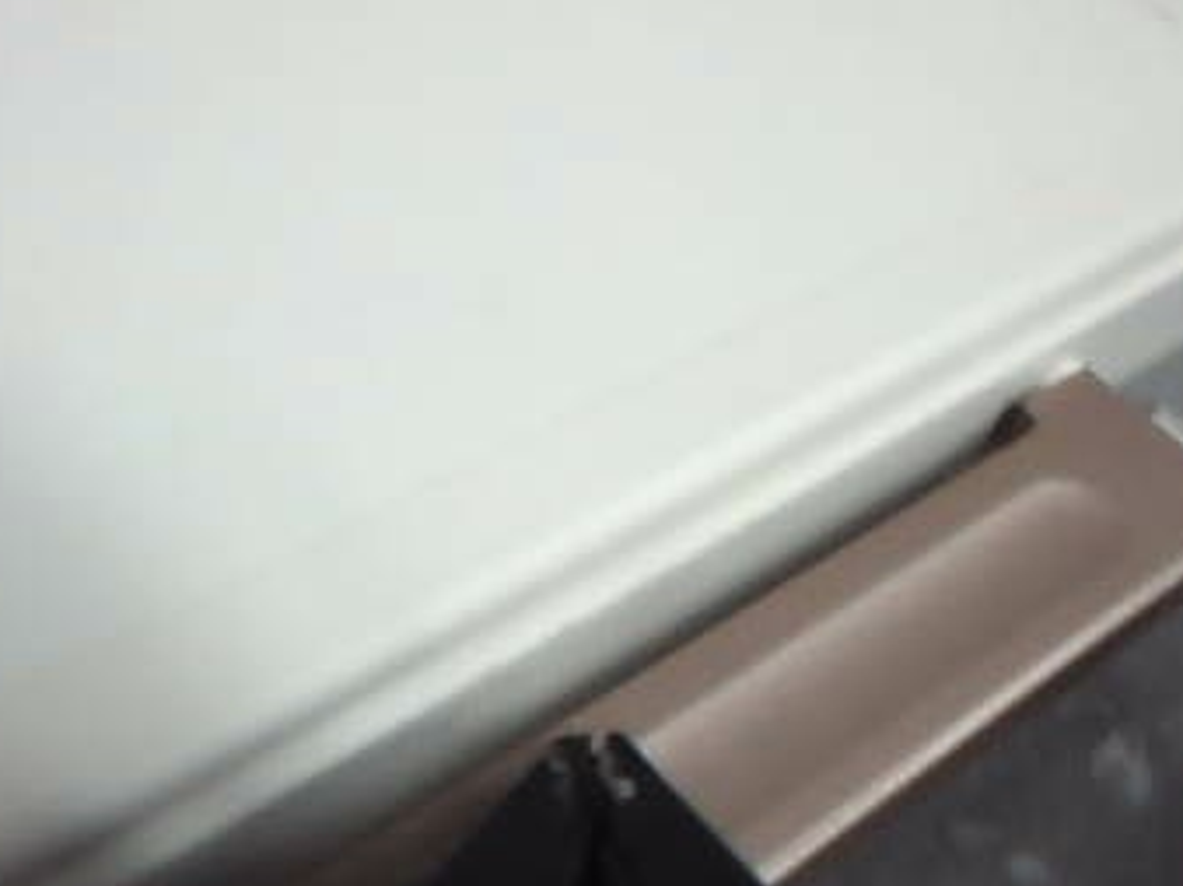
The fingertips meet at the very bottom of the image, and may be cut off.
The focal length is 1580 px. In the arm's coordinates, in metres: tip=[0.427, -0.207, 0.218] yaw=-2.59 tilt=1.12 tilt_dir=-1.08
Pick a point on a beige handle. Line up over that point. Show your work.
Beige handle: at (792, 716)
Going straight down, the gripper lands at: (602, 854)
Offset right in the image ≈ 0.020 m
Offset up in the image ≈ 0.023 m
Image right, in the arm's axes = (cos(yaw), sin(yaw)) = (cos(-2.59), sin(-2.59)) = (-0.852, -0.524)
Image up, in the arm's axes = (-sin(yaw), cos(yaw)) = (0.524, -0.852)
Move = offset right × image right + offset up × image up = 0.020 × (-0.852, -0.524) + 0.023 × (0.524, -0.852) = (-0.005, -0.030) m
Target = tip + move = (0.427, -0.207) + (-0.005, -0.030) = (0.422, -0.237) m
Length of the move = √((-0.005)² + (-0.030)²) = 0.030 m
Lined up already (within 0.02 m)? 0.030 ≥ 0.02, so no
